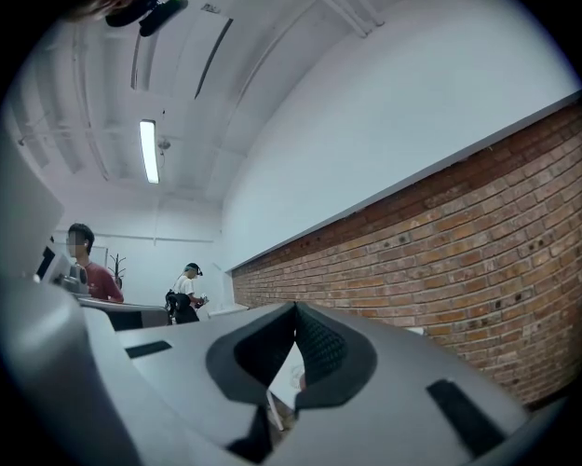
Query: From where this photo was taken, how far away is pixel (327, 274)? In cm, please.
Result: 94.8 centimeters.
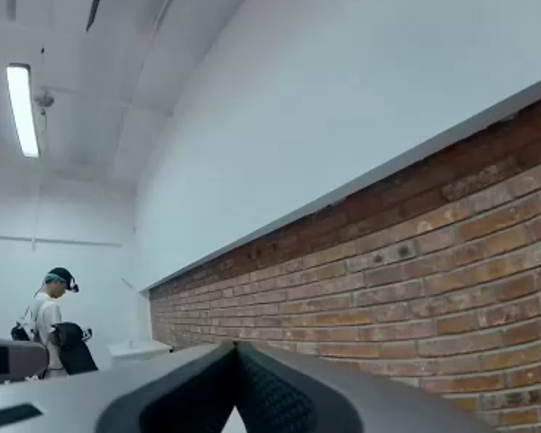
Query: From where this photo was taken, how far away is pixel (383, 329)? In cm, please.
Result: 63.6 centimeters.
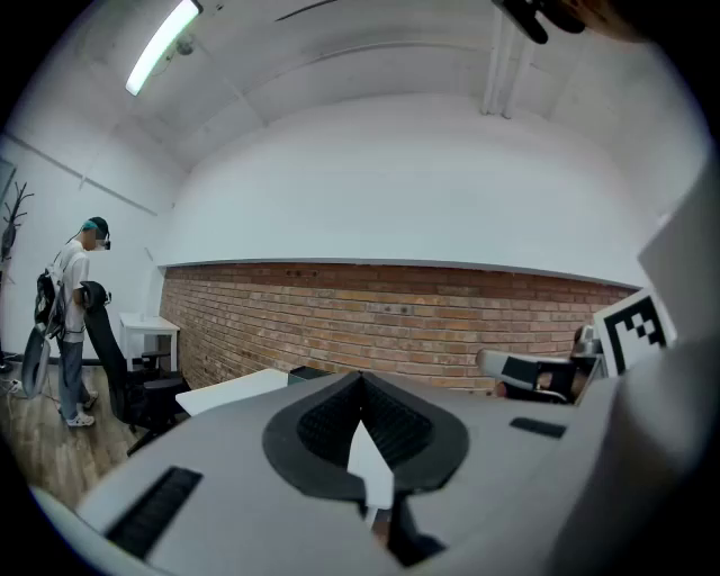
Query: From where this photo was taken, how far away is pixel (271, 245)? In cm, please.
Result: 96.1 centimeters.
